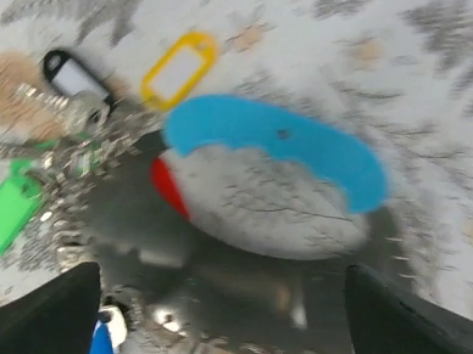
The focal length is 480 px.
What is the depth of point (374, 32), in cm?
24.7
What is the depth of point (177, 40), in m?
0.252
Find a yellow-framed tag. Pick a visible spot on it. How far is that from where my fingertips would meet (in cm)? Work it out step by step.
Where the fingertips would meet: pixel (221, 276), depth ~ 14.9 cm
Yellow-framed tag: pixel (190, 56), depth ~ 25.1 cm
Forward = object depth - fingertip depth = 25.1 - 14.9 = 10.2 cm
Right of the fingertips ~ -1.7 cm
Down from the fingertips ~ -10.3 cm
Straight-line distance = sqrt(forward**2 + right**2 + down**2) = sqrt(10.2**2 + (-1.7)**2 + (-10.3)**2) = 14.6 cm
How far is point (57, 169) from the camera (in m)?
0.248
